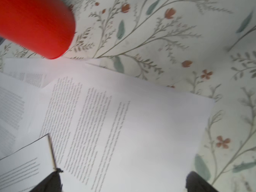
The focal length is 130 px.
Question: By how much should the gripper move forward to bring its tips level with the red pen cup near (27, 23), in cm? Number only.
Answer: 15.7

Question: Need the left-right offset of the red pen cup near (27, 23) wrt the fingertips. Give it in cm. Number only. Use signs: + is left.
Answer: 13.9

